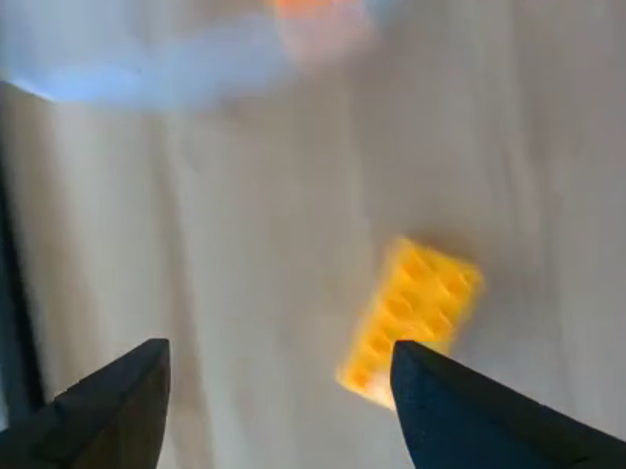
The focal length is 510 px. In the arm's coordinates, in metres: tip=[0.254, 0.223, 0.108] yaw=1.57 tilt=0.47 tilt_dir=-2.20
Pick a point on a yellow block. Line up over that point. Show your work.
Yellow block: pixel (432, 283)
Where the gripper would land: (371, 301)
Gap right in the picture ≈ 0.025 m
Gap up in the picture ≈ 0.010 m
Picture right, in the arm's axes = (cos(yaw), sin(yaw)) = (cos(1.57), sin(1.57)) = (0.001, 1.000)
Picture up, in the arm's axes = (-sin(yaw), cos(yaw)) = (-1.000, 0.001)
Move = gap right × picture right + gap up × picture up = 0.025 × (0.001, 1.000) + 0.010 × (-1.000, 0.001) = (-0.010, 0.025) m
Goal = tip + move = (0.254, 0.223) + (-0.010, 0.025) = (0.244, 0.248) m
Length of the move = √((-0.010)² + 0.025²) = 0.027 m
Lined up before moving (within 0.02 m)? 0.027 ≥ 0.02, so no
